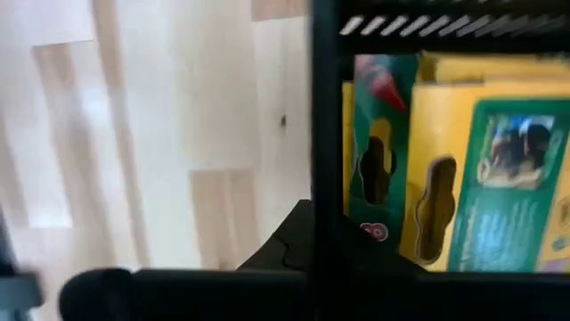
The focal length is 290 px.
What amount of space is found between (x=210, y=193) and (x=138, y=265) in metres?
0.073

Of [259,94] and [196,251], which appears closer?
[259,94]

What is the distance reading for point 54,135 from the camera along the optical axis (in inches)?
6.85

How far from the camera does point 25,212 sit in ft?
0.627

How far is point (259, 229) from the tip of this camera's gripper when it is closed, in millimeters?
63

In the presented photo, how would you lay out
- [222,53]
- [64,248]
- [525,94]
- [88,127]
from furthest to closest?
[64,248], [88,127], [222,53], [525,94]

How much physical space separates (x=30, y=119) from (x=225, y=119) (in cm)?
12.5

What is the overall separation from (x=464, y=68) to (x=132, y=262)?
0.203 m

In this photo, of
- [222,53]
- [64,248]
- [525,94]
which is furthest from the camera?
[64,248]

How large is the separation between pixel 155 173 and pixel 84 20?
9.0 cm

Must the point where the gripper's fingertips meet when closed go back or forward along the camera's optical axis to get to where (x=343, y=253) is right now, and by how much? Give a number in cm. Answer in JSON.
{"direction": "back", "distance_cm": 4.2}

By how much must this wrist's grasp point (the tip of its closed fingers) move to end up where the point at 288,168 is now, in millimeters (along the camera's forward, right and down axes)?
(44, -10, -14)

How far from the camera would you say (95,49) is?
15.7 cm

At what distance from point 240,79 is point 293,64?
28 millimetres

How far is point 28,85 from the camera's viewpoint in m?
0.169

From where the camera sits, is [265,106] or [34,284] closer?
[265,106]

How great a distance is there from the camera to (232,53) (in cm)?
14.5

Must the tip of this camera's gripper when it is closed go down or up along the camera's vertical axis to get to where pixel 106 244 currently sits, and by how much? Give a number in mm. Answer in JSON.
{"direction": "down", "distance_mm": 35}

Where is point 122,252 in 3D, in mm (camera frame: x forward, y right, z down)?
(184, -105, 59)

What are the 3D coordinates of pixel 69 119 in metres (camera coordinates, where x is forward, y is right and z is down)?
(0.170, -0.128, -0.024)

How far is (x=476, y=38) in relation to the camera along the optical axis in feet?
0.338

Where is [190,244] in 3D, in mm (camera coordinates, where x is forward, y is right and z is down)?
(174, -58, 50)

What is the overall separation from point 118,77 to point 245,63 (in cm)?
7.3

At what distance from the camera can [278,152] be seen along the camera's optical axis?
0.152 m

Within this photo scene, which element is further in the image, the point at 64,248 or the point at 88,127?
the point at 64,248

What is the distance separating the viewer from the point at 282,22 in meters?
0.138

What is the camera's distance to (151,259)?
0.181m
